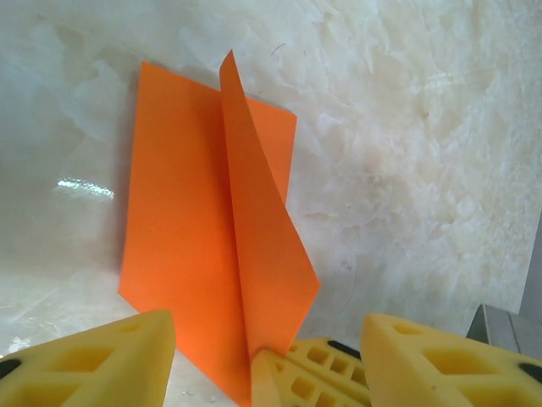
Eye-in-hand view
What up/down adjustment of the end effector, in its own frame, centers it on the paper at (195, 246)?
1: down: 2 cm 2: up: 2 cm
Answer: 1
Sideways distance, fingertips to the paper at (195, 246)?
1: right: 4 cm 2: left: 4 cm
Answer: 2
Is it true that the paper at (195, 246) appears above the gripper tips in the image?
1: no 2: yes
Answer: 2
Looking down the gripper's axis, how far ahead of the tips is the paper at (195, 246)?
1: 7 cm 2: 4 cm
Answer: 1
